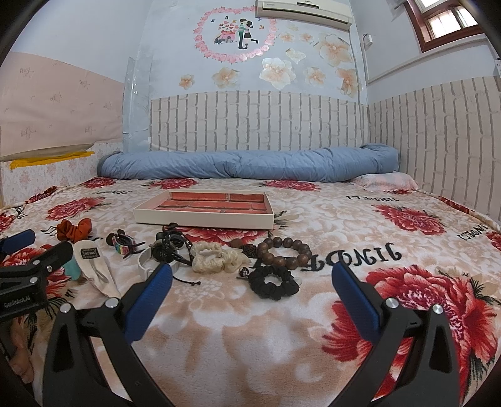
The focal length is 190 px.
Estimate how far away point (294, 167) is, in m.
1.01
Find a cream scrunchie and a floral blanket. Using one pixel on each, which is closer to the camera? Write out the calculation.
Cream scrunchie: at (211, 257), depth ≈ 26.5 cm
Floral blanket: at (214, 345), depth ≈ 13.6 cm
Depths: 13.6 < 26.5
Closer to the camera: floral blanket
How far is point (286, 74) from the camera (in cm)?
124.7
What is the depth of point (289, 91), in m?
1.29
